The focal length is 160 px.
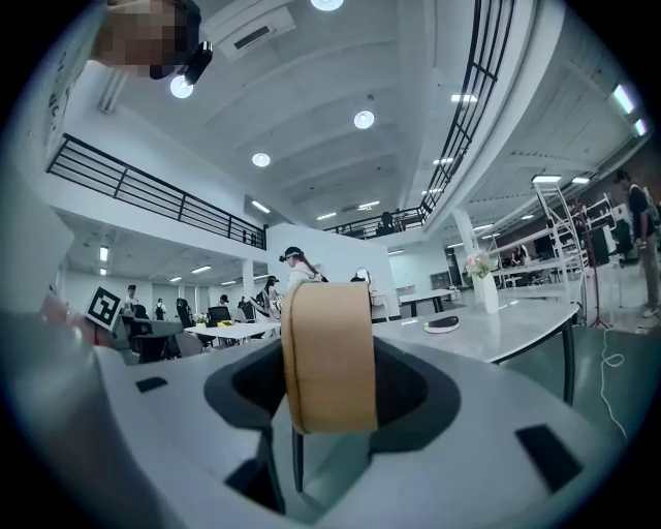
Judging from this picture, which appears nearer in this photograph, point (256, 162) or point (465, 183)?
point (465, 183)

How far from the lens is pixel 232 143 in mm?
3793

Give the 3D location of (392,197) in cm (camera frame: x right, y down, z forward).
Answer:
(345.8, -350.3, 783.0)

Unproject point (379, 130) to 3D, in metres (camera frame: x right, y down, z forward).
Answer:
(1.709, -4.502, 4.278)

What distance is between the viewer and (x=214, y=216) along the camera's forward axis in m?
3.71

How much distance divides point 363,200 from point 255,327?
814.9 centimetres

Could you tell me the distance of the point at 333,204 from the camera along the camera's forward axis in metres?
8.14

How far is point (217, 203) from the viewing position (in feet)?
12.21

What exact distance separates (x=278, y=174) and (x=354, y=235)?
4.01 meters

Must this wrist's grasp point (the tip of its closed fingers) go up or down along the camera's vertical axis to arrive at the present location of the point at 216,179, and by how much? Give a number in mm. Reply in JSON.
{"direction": "up", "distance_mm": 2502}

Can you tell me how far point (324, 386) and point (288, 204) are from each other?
801.1 cm

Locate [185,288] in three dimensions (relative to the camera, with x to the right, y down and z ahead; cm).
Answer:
(-717.8, 134.2, 605.2)

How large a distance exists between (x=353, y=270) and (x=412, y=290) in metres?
3.05

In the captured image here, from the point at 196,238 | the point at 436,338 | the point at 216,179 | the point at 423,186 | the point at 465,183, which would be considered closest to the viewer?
the point at 436,338

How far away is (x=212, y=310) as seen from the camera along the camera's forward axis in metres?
2.61

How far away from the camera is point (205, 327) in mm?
1311

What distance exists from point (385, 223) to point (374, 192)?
2.66 m

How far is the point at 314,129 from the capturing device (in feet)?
13.46

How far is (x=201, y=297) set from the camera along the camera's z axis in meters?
6.62

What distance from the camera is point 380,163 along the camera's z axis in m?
5.71

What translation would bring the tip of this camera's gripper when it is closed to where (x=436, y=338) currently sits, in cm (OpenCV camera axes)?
(41.6, 24.1, 38.8)

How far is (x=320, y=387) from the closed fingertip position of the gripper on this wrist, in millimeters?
45

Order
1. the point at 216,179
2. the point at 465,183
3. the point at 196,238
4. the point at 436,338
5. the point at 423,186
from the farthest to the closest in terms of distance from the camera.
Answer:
the point at 423,186 > the point at 216,179 > the point at 196,238 > the point at 465,183 > the point at 436,338

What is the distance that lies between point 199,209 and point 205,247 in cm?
106.0

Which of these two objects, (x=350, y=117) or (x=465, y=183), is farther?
(x=350, y=117)

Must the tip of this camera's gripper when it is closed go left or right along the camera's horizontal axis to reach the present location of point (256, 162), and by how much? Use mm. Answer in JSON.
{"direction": "left", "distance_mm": 2087}
